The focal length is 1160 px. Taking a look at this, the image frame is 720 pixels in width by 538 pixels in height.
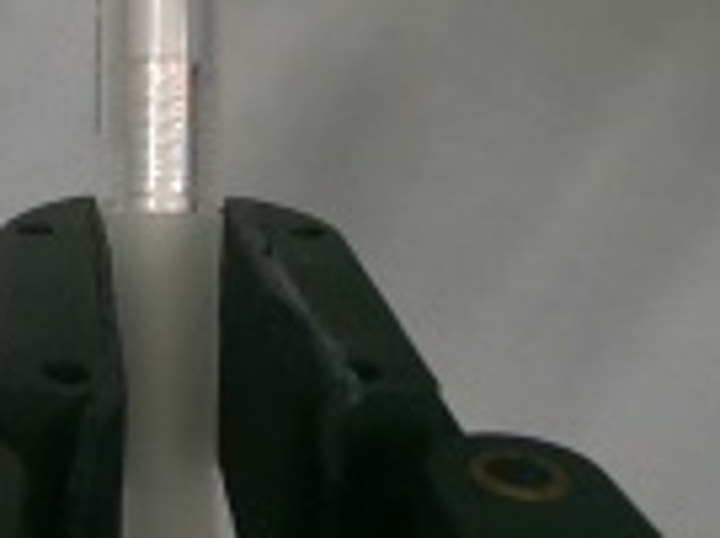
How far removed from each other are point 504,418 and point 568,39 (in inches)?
2.41

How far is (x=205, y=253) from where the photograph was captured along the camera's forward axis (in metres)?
0.106

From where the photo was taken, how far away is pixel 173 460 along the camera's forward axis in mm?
104

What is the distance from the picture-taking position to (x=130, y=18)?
0.323ft

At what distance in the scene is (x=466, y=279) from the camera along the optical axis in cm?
18.3

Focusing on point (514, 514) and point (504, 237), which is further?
point (504, 237)

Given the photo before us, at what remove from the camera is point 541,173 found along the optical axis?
7.51 inches

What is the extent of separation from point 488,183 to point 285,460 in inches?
4.06

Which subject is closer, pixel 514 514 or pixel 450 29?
pixel 514 514

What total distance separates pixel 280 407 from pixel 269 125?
0.090m

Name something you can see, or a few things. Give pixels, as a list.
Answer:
- clear pen (162, 151)

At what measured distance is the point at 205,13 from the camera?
10.1 centimetres

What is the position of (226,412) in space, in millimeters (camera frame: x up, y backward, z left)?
(-13, -106, 12)

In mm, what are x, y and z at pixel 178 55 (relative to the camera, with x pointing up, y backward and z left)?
(18, -99, 16)

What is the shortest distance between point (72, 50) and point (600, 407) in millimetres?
96

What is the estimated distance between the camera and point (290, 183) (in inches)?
6.89

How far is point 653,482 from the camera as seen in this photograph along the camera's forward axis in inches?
7.47
